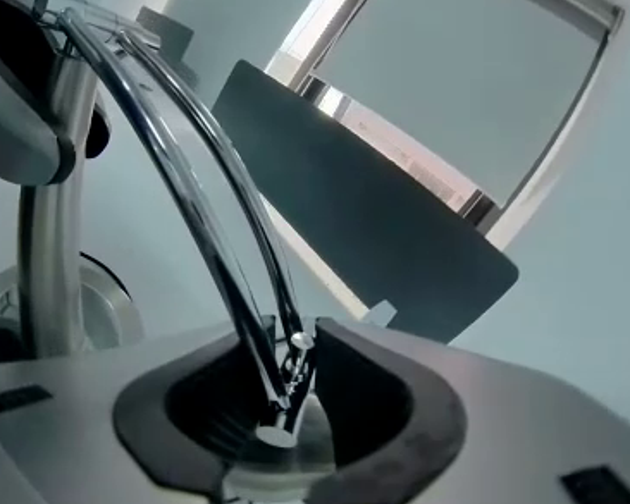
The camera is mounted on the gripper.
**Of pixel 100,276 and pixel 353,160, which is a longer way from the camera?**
Pixel 353,160.

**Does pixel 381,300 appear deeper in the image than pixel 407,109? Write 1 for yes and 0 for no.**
0

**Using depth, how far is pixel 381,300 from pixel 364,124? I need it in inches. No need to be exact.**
Roughly 31 inches.

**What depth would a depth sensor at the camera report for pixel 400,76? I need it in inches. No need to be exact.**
Roughly 24 inches.

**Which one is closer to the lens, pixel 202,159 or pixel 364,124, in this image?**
Pixel 202,159.

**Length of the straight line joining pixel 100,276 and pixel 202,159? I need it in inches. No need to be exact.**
Roughly 18 inches.

